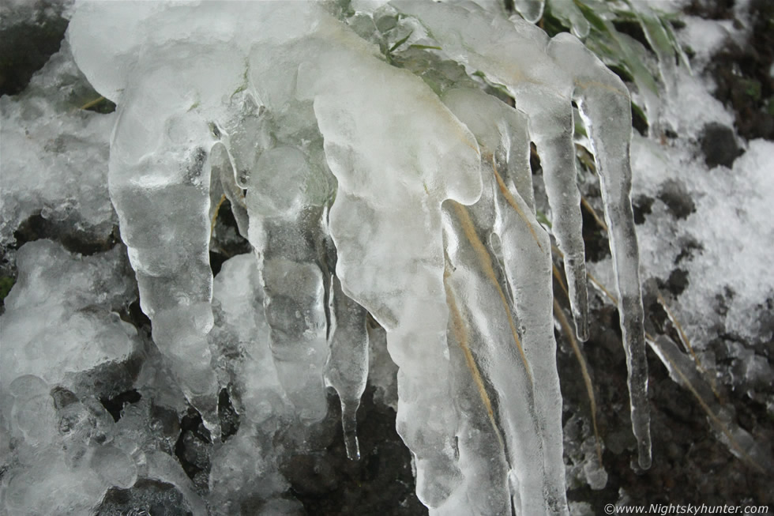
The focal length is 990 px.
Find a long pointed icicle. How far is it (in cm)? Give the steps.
Position in the image: (392, 221)
Endpoints: (337, 24), (444, 498)
Size in pixels = sqrt((444 - 337)^2 + (498 - 24)^2) = 486 px
Actual size ≈ 23.4 cm
Depth = focal length * actual size / size in pixels = 990 * 23.4 / 486 = 47.7 cm
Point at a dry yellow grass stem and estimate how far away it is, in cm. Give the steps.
Position in the image: (683, 378)
Endpoints: (554, 246), (762, 470)
Size in pixels = sqrt((762 - 554)^2 + (470 - 246)^2) = 306 px
Actual size ≈ 19.6 cm
Depth = focal length * actual size / size in pixels = 990 * 19.6 / 306 = 63.4 cm
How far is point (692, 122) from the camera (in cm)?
72.3
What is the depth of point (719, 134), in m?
0.721
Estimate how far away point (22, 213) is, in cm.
57.0
